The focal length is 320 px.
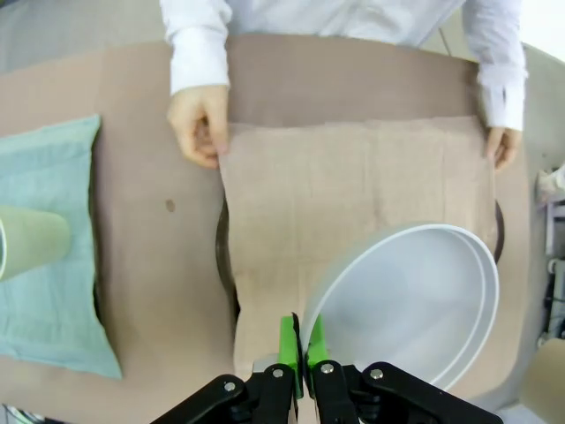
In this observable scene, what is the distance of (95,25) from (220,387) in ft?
4.934

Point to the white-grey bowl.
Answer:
(406, 305)

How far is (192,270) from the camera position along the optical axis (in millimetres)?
394

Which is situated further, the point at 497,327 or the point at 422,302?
the point at 497,327

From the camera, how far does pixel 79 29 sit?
1021 millimetres

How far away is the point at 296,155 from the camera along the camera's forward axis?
38.2 cm

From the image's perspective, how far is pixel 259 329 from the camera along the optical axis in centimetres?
38.1

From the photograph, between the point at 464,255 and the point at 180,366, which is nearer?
the point at 464,255

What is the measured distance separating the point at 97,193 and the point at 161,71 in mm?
179

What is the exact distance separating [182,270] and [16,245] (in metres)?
0.208

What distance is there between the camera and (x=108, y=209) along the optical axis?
1.205 feet

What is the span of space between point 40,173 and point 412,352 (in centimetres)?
43.1

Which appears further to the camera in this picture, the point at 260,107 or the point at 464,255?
the point at 260,107

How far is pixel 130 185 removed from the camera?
0.373 m

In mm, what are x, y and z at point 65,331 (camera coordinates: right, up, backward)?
(-274, -146, -333)

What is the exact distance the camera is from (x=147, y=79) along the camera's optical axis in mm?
371

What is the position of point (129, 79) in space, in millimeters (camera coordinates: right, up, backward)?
(-196, 185, -365)

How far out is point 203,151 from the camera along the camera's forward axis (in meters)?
0.345
